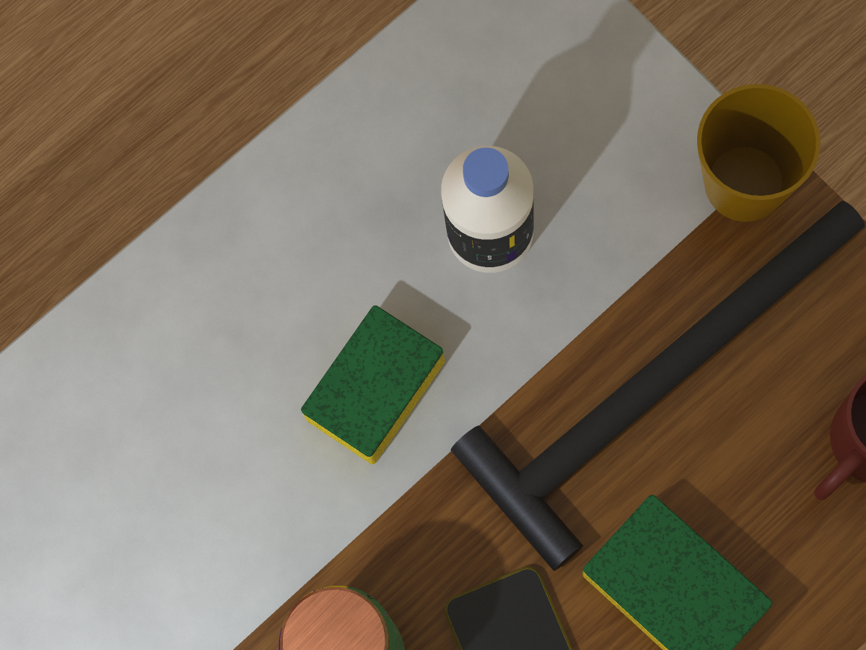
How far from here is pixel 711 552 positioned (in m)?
1.32

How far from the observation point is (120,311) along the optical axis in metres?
1.42

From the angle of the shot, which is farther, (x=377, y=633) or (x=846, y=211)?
(x=846, y=211)

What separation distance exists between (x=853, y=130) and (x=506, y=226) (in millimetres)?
950

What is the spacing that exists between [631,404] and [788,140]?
0.714ft

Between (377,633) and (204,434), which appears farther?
(204,434)

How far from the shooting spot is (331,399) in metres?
1.36

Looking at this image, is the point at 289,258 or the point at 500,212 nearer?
the point at 500,212

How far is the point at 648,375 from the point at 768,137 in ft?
0.64

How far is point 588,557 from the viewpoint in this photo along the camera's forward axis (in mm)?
1355

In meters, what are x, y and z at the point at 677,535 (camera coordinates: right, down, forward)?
(0.165, 0.142, 1.325)

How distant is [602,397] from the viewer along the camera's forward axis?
1.38 meters

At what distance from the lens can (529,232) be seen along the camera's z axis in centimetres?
137.4

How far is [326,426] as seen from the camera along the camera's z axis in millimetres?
1352

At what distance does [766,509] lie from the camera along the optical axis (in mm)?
1357

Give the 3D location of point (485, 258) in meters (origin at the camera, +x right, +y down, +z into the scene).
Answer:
(0.037, -0.046, 1.375)

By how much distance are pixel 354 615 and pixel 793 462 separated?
341 mm
